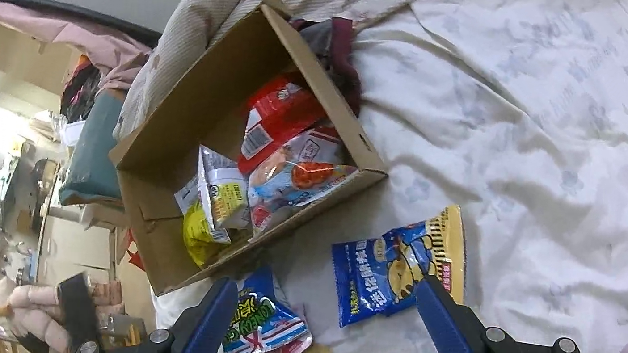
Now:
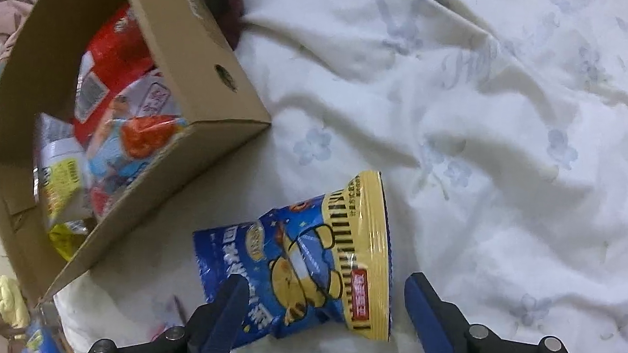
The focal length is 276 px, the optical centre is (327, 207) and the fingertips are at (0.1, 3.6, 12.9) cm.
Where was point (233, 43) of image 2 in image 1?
[356, 114]
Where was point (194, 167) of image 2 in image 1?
[339, 199]
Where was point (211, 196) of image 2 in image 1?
[343, 221]
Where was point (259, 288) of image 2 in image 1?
[379, 280]
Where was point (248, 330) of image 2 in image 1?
[358, 312]
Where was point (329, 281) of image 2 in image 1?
[429, 268]
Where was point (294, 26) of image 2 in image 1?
[401, 107]
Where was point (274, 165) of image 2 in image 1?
[391, 203]
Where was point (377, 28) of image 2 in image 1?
[456, 110]
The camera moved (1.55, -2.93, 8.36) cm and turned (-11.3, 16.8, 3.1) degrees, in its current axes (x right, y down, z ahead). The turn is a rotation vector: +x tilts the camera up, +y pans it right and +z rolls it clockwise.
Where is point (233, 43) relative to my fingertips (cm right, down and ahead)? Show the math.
Match in image 1: (356, 114)
Lens distortion: too large to triangulate
Depth ≈ 17.4 cm
Right of the camera ≈ -7.1 cm
Down from the camera ≈ -12.5 cm
Offset = (right, down, depth) − fingertips = (-7.1, -12.5, 17.4) − (0.1, 3.6, 12.9) = (-7.2, -16.1, 4.5) cm
Between the fingers? no
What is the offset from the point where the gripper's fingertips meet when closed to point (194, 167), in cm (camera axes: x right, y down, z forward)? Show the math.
Match in image 1: (339, 199)
Lens distortion: too large to triangulate
Depth ≈ 14.4 cm
Right of the camera ≈ -7.6 cm
Down from the camera ≈ -2.3 cm
Offset = (right, down, depth) − fingertips = (-7.6, -2.3, 14.4) − (0.1, 3.6, 12.9) = (-7.7, -5.9, 1.5) cm
Between the fingers? no
